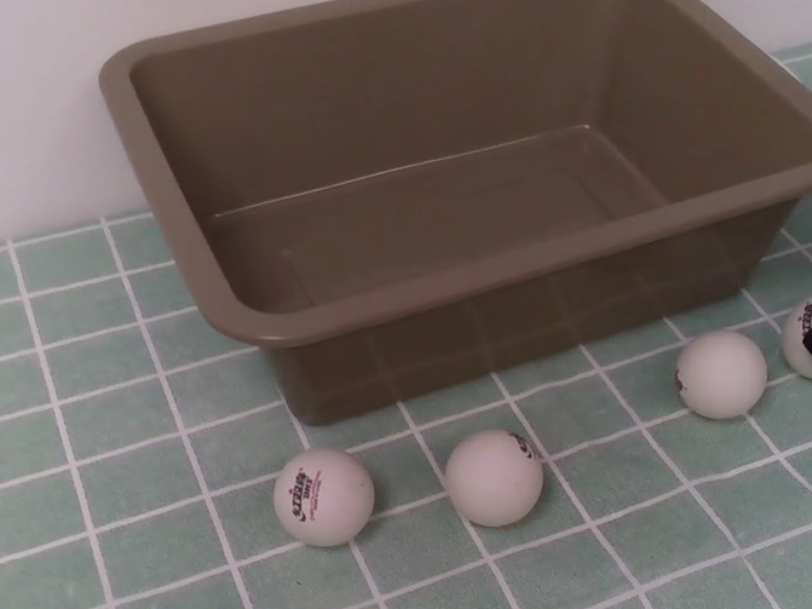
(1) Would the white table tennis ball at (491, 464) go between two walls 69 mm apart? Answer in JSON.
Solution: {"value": true}
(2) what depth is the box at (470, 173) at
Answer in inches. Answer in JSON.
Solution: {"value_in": 24.4}
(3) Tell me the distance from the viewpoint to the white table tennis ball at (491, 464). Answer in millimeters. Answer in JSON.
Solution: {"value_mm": 429}
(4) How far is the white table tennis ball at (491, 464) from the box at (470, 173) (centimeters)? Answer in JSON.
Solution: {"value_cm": 24.8}
